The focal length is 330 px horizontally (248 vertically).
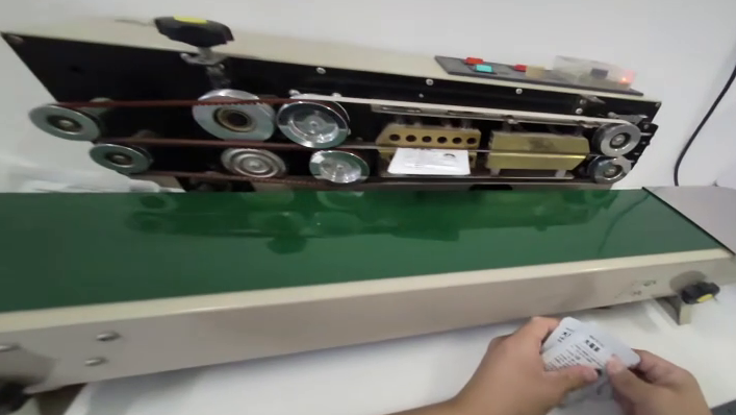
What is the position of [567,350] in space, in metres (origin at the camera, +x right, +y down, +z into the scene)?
(0.158, 0.161, 0.234)

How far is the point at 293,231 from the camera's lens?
0.414 metres

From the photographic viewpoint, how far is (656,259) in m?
0.205

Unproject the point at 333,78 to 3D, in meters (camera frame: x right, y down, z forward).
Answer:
(-0.026, -0.162, 0.372)

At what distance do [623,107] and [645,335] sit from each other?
1.164 feet

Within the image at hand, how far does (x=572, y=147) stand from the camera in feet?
1.008

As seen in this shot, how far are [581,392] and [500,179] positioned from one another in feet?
0.943

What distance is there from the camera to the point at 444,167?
0.918ft

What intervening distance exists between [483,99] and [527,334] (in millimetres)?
296

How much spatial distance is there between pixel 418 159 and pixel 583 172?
0.218 metres

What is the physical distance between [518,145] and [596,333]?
24.6 centimetres

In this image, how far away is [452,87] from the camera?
32.9 centimetres

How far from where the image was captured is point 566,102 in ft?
1.040

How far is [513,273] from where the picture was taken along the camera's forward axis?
0.764 ft

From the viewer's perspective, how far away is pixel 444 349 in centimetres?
30.6

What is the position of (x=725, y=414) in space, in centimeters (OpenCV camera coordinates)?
(104.1, 85.3, 63.7)

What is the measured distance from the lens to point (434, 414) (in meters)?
0.218
